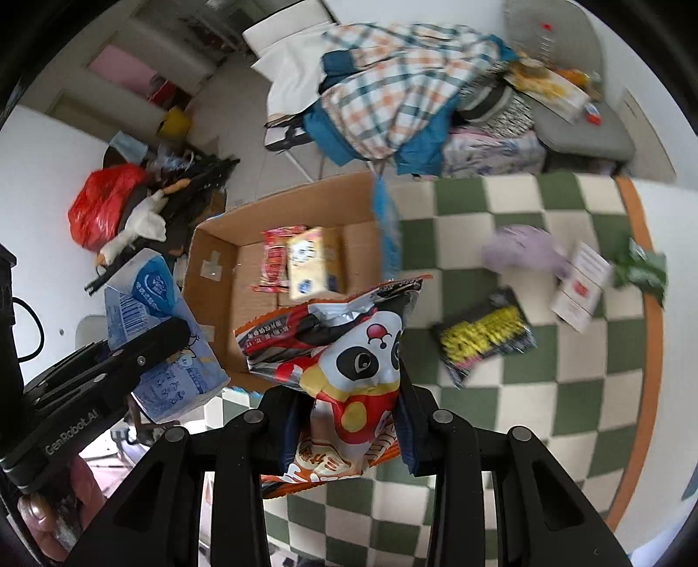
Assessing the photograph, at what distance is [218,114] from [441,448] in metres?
3.15

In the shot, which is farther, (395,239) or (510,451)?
(395,239)

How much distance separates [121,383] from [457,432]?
0.444 feet

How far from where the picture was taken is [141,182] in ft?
4.28

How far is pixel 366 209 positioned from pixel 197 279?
0.981 ft

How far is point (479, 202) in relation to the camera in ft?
1.04

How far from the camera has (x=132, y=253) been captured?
126.2cm

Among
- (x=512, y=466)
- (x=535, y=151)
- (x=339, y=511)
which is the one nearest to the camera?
(x=512, y=466)

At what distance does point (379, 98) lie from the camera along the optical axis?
0.63 metres

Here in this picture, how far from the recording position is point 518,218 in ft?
0.95

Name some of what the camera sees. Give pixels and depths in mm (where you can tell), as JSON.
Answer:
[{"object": "panda snack bag", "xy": [345, 371], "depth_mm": 83}, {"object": "yellow pack", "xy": [312, 262], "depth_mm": 346}, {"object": "wipes pouch", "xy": [180, 384]}, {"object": "checked cloth", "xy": [567, 410]}]

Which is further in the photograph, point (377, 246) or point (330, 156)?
point (330, 156)

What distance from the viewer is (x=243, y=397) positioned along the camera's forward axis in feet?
1.42

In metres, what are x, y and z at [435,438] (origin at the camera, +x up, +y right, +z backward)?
(-0.041, 0.026, -0.067)

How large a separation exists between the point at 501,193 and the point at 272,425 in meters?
0.37

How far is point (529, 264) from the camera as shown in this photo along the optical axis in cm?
25.8

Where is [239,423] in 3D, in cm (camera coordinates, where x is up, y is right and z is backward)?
(-3.8, -3.2, -6.9)

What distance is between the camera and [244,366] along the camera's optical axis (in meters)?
0.43
